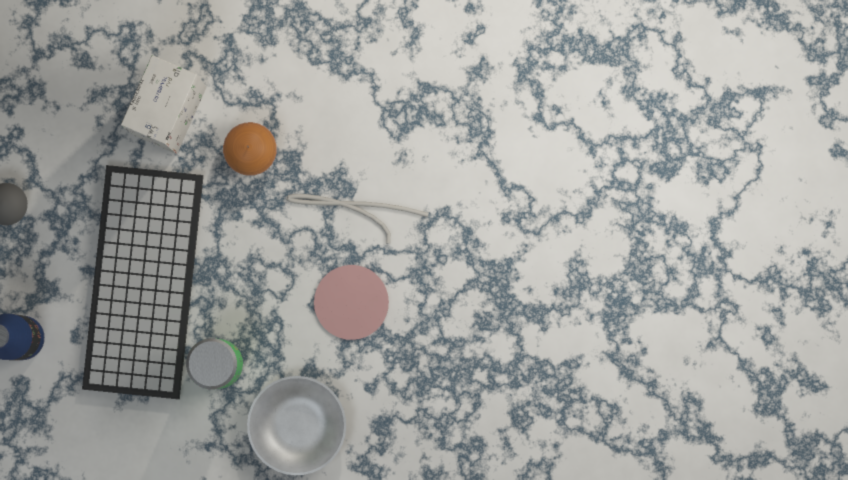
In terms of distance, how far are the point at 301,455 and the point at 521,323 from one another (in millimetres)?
342

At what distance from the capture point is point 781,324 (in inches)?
142.86

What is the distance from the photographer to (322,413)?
3618mm

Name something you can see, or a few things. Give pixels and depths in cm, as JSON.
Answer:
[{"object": "box", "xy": [164, 104], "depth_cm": 348.1}]

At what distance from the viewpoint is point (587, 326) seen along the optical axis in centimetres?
362.9

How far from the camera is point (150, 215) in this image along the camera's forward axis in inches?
142.47

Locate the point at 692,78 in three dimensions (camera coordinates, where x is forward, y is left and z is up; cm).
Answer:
(364.4, -36.0, 21.7)

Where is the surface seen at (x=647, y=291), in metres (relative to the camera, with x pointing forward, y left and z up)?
(3.631, -0.299, -0.069)

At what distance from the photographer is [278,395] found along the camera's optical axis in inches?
142.25

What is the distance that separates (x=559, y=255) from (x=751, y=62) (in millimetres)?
366

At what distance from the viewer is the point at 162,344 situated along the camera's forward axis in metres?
3.61

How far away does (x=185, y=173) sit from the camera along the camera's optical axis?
142.75 inches

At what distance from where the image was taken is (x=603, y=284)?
11.913 ft

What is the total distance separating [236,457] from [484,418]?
335 millimetres

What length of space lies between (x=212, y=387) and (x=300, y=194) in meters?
0.30
